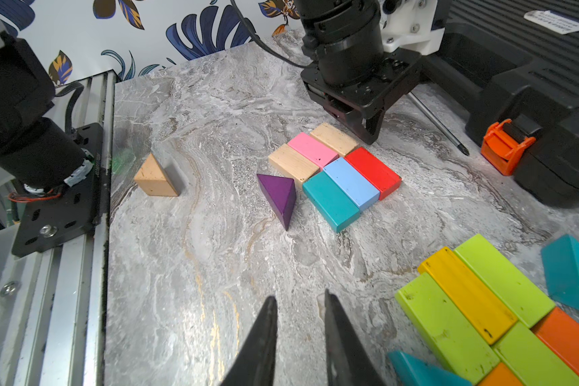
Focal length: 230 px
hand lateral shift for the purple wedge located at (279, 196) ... 2.4 cm left
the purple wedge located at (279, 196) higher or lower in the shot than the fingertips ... higher
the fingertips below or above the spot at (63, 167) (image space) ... below
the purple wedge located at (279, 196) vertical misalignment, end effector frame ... 2.3 cm down
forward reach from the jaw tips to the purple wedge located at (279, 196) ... 12.7 cm
